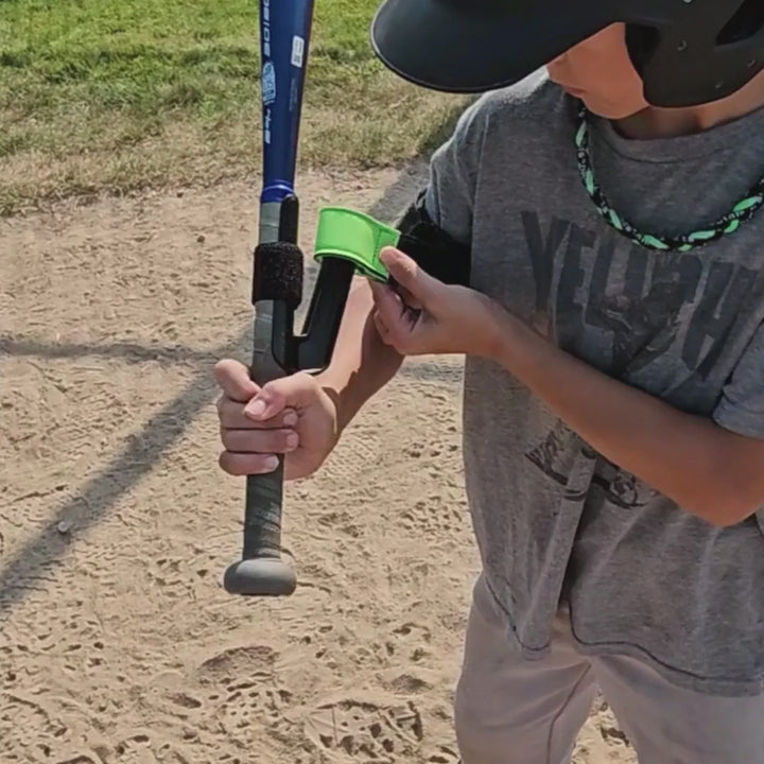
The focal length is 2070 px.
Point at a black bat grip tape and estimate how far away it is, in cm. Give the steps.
Location: (268, 484)
Endpoints: (259, 595), (281, 242)
Size in pixels = √((281 − 259)² + (595 − 242)²) = 354 px
Real size ≈ 28.0 cm
Depth = focal length × real size / size in pixels = 2070 × 28.0 / 354 = 163.7 cm
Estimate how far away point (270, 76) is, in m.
1.74
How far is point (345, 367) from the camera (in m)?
1.77
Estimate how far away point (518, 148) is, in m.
1.70
